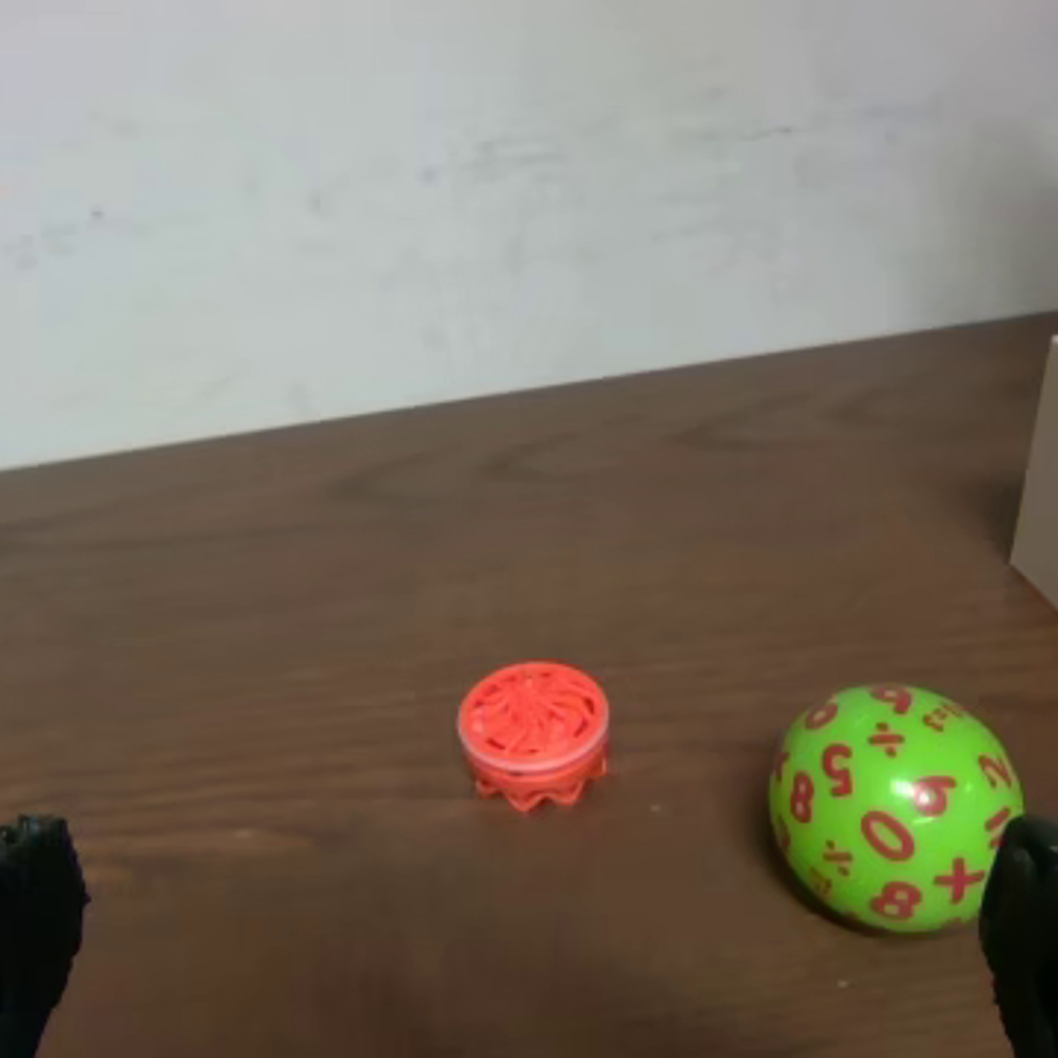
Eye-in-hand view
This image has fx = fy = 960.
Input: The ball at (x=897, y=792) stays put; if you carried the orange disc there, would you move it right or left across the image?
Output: Right
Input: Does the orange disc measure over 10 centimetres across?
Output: No
